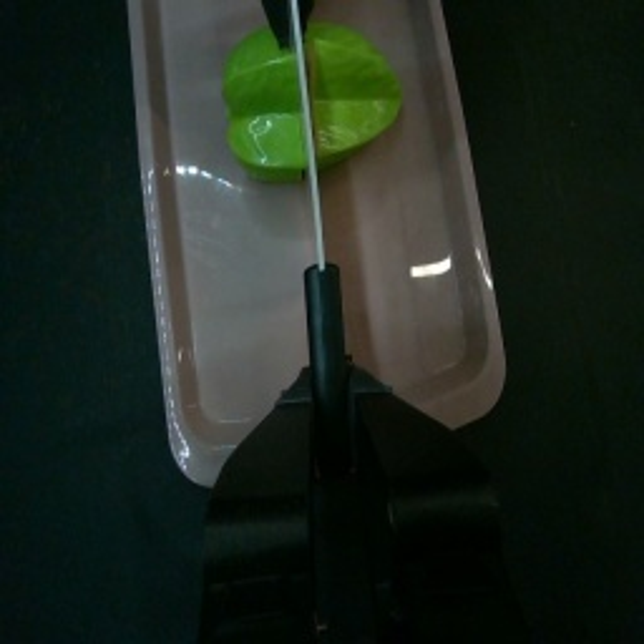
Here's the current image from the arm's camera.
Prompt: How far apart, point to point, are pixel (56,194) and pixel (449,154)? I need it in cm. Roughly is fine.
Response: 18 cm

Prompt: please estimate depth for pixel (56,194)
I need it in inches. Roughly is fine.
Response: 7 in

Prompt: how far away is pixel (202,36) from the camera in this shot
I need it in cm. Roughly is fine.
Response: 19 cm

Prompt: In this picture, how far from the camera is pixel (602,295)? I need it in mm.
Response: 189 mm

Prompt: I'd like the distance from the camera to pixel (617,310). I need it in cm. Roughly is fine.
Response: 19 cm

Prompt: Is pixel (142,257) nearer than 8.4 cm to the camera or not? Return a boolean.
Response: false

